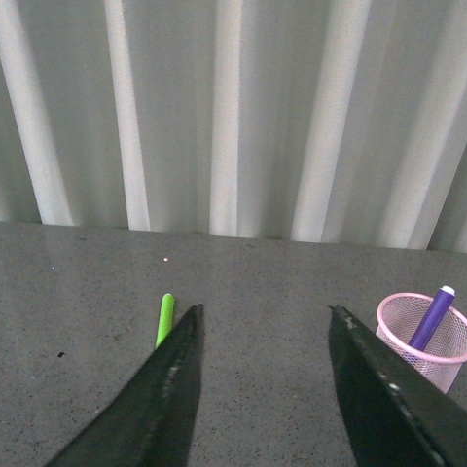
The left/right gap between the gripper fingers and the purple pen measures 20.4 centimeters right.
